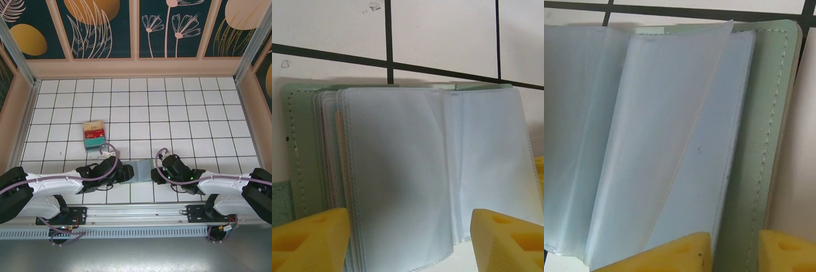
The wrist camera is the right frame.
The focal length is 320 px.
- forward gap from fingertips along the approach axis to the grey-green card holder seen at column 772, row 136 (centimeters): 1.6
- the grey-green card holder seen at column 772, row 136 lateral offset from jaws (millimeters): 11 to the right
